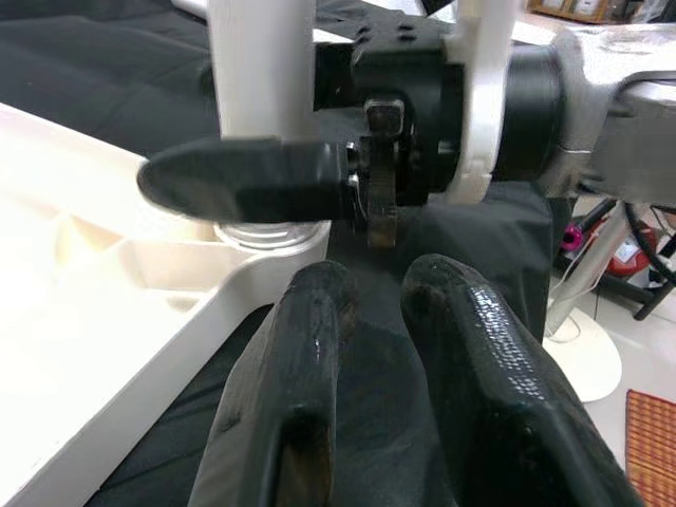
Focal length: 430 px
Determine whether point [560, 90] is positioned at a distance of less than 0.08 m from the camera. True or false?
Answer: False
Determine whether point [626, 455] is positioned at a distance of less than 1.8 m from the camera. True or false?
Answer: True
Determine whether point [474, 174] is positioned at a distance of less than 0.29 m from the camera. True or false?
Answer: True
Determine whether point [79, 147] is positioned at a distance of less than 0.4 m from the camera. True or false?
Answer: True
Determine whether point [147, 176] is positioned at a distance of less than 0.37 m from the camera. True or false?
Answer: True
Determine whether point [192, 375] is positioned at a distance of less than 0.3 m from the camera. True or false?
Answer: True
